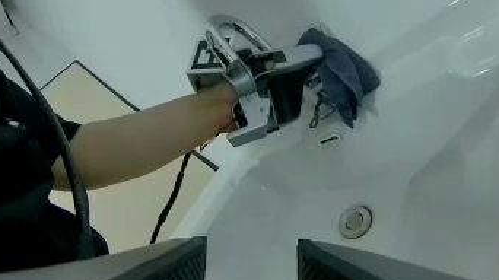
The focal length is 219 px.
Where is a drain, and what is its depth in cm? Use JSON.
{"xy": [354, 219], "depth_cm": 36.3}
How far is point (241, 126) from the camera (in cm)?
29.6
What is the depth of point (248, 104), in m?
0.29
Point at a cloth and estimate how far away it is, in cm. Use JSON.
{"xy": [342, 72], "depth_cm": 29.0}
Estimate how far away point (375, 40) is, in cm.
32.5
